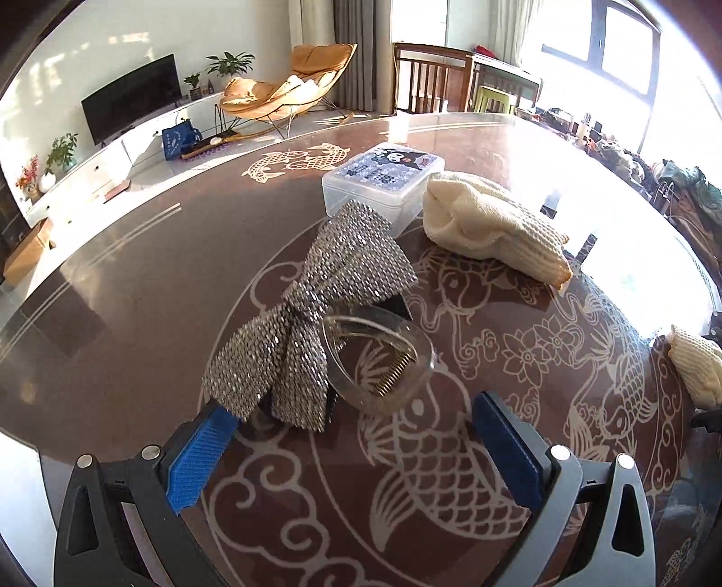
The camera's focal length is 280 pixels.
please estimate depth for the spot at x=482, y=246
[cm] approximately 15.0 cm
Depth estimate for the spot at x=513, y=402, please. [cm] approximately 11.6 cm
what is distance of the spot at x=397, y=439 to the camera
[cm] approximately 11.0 cm
